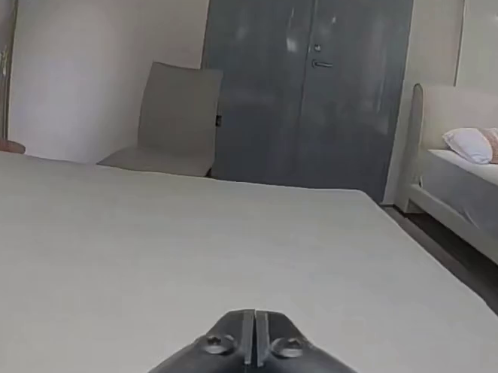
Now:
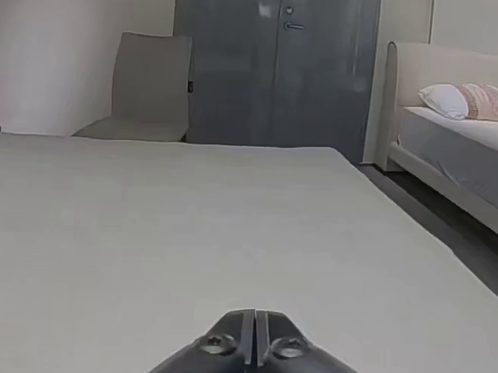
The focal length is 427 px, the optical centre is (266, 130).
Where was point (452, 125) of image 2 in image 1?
[476, 169]
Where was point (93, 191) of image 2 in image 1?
[124, 224]
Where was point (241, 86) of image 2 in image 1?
[266, 121]
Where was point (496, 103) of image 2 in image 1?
out of view
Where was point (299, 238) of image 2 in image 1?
[334, 284]
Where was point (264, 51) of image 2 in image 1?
[290, 87]
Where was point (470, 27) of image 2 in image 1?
[495, 70]
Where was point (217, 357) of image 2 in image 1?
on the gripper
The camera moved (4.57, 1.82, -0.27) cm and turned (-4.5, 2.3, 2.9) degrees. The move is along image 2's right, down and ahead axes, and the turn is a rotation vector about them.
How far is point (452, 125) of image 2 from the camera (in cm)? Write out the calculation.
Same point in image 1: (476, 169)
Lens distortion: too large to triangulate
Depth by eye ≈ 235.7 cm
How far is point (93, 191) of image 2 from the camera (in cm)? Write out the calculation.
Same point in image 1: (124, 224)
Lens distortion: too large to triangulate
Depth by eye ≈ 88.0 cm
